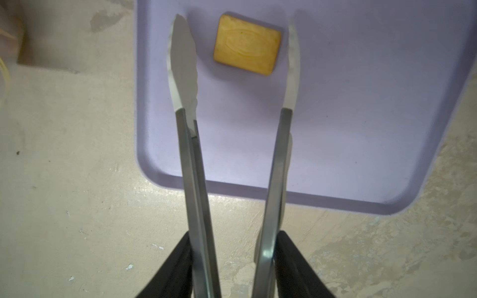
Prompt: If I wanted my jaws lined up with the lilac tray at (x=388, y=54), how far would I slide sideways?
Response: It comes to 14.9 centimeters right.

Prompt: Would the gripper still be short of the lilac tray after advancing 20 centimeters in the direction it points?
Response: no

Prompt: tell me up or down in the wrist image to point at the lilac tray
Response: Head up to aim at the lilac tray.

